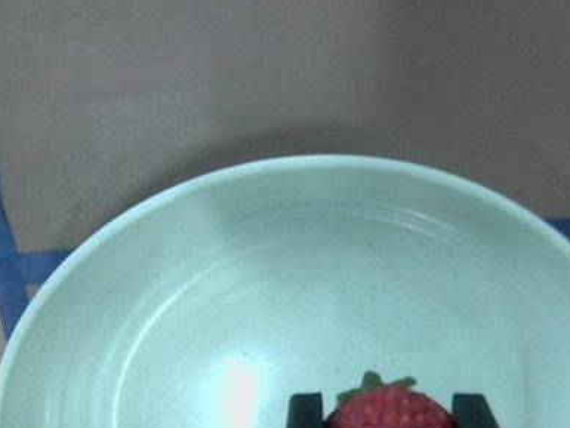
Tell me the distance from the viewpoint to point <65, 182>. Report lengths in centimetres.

20.4 centimetres.

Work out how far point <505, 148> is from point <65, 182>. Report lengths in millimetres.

126 millimetres.

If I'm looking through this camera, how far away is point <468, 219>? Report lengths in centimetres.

18.5 centimetres.

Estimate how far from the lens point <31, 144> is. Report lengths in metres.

0.201 metres.

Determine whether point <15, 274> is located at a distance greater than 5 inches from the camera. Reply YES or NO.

YES.

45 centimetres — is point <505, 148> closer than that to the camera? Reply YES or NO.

YES.

